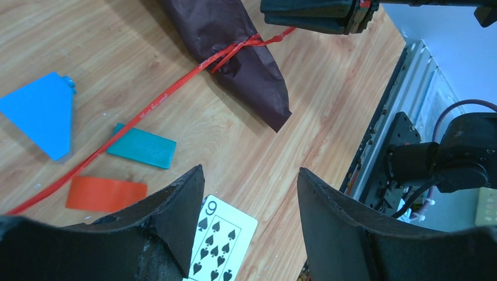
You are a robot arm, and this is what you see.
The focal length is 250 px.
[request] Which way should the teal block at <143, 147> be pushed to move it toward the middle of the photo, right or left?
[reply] right
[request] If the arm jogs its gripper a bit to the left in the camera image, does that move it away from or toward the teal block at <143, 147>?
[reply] toward
